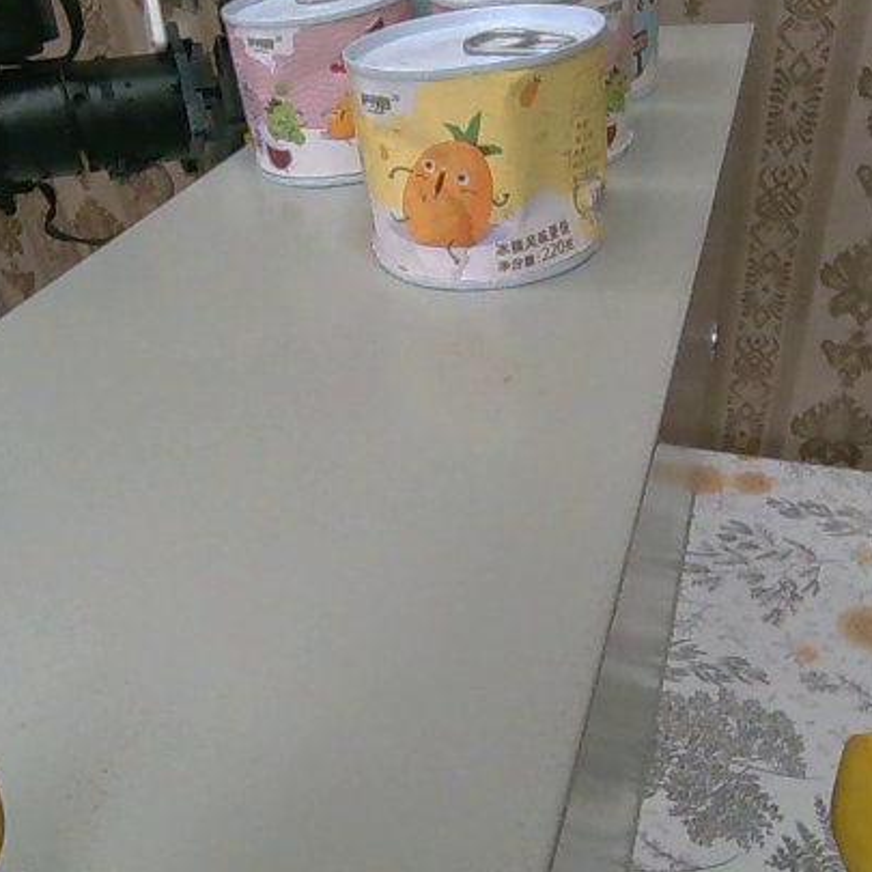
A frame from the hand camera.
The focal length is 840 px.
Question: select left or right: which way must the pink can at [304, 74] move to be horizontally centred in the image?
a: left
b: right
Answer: b

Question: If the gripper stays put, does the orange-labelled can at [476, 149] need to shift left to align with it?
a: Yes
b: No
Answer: a

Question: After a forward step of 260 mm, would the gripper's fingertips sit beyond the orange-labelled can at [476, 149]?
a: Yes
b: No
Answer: a

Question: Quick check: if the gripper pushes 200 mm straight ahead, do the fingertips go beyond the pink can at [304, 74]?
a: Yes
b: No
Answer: b

